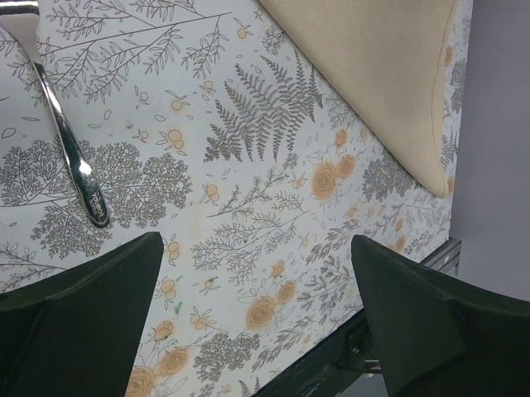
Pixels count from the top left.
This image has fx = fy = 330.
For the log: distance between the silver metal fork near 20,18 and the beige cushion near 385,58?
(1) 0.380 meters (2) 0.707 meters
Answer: 1
